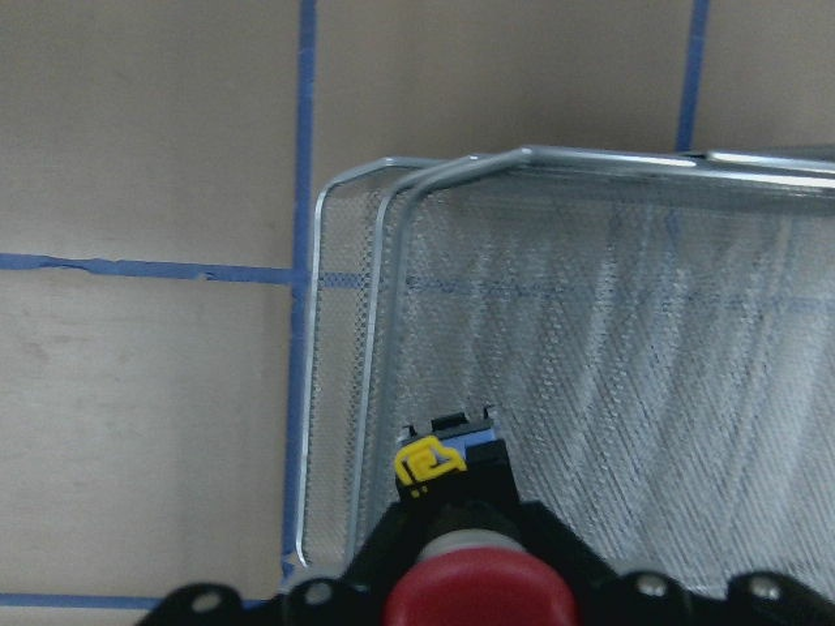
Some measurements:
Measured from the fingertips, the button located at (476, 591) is 4.0 cm away.
